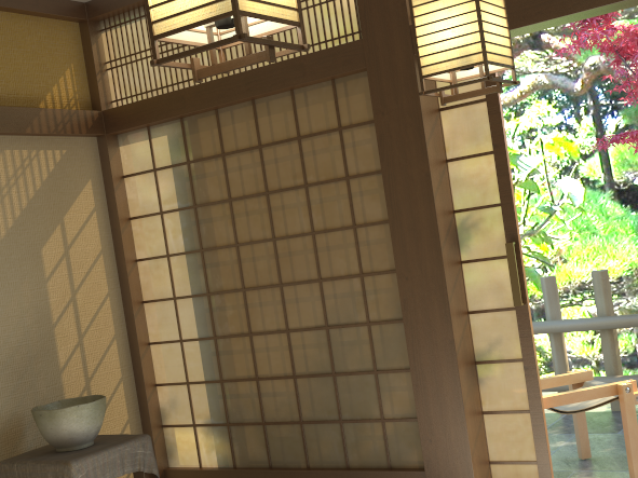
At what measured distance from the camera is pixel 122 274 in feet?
18.5

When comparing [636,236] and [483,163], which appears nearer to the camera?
[483,163]

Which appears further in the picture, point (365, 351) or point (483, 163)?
point (365, 351)

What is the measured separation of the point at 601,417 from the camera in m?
6.76

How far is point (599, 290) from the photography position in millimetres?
6905

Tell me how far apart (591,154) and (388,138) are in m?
6.10

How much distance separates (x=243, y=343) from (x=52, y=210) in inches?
50.4

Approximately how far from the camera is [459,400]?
14.8 ft

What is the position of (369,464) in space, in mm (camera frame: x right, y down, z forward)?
(263, 1171, 4918)

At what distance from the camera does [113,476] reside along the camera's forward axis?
15.0ft

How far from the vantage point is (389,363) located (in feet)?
15.8

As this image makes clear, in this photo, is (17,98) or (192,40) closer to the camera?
(192,40)

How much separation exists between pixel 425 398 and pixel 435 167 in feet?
3.66

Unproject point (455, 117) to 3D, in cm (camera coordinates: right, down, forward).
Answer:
(66, -59, 463)

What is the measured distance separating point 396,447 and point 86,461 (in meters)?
1.52

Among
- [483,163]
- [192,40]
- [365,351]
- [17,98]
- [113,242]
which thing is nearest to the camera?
[192,40]

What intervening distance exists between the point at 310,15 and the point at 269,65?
0.33 m

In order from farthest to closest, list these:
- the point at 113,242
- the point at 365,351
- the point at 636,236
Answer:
the point at 636,236 > the point at 113,242 > the point at 365,351

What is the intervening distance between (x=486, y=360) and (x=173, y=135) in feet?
7.17

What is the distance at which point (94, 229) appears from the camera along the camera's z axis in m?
5.56

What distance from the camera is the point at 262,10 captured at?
6.17 feet

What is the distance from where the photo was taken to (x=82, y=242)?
5.48m

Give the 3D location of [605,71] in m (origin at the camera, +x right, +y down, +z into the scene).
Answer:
(3.01, -1.76, 10.07)
